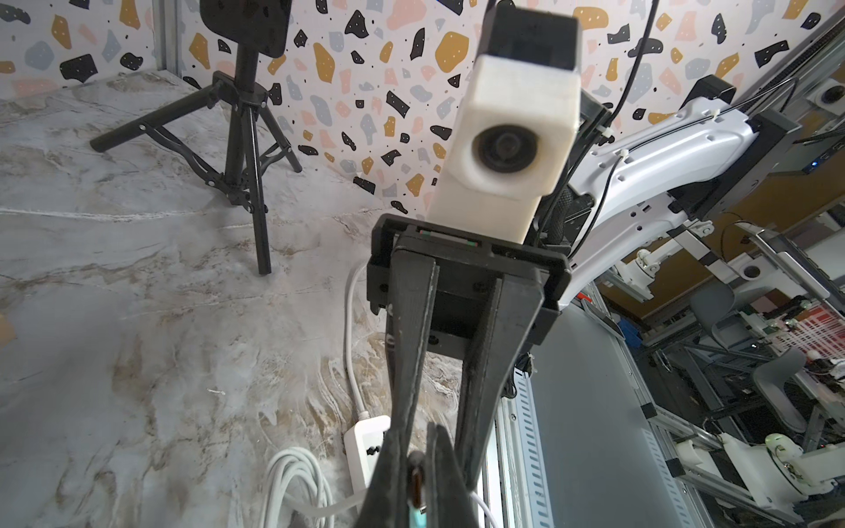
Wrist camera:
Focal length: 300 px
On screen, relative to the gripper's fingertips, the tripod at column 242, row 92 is higher.
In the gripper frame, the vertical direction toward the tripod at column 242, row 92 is up.
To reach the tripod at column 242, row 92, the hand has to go left.
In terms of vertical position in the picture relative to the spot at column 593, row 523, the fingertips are further up.
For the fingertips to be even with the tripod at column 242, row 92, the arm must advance 35.6 centimeters.
